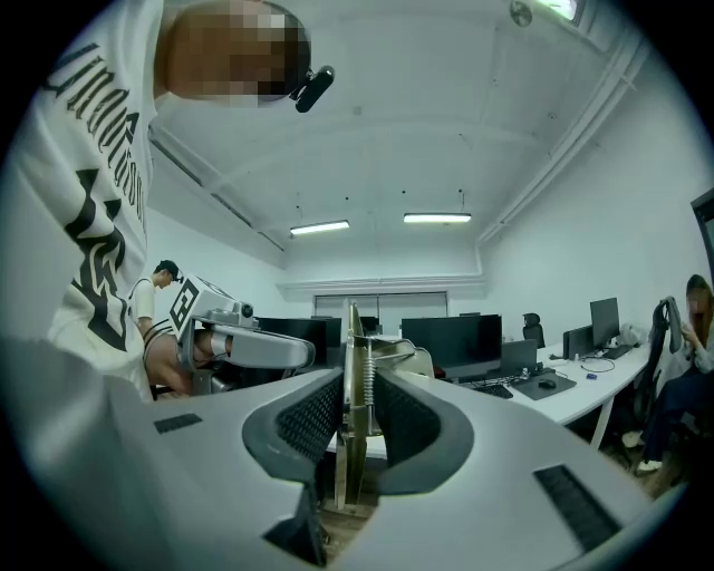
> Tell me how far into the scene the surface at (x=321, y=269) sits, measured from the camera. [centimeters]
437.6 centimeters.
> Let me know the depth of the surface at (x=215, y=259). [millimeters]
2523 millimeters.
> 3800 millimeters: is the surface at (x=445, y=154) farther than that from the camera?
No.
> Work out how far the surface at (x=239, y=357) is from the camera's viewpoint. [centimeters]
14.2 centimeters.
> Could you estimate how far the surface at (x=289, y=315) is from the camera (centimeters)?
455.4 centimeters.
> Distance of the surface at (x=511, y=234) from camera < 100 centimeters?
No.
